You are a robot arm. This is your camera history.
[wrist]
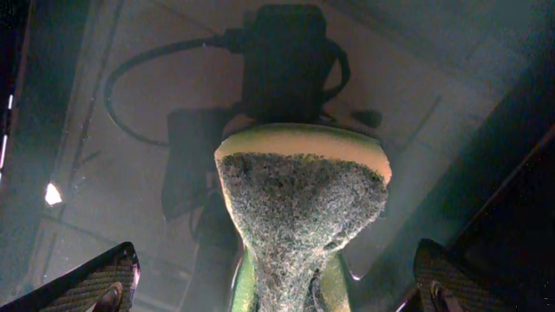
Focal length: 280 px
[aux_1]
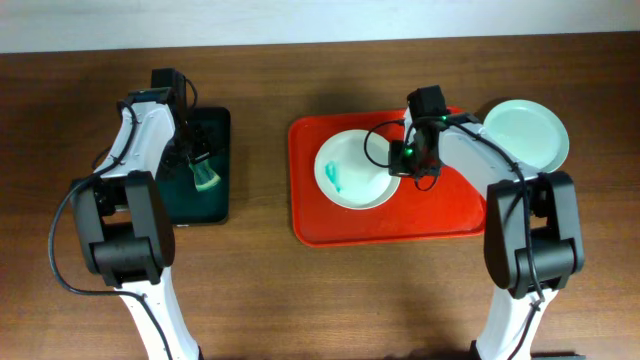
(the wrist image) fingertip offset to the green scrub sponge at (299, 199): 0.7 cm right, then 2.4 cm up, then 0.1 cm back
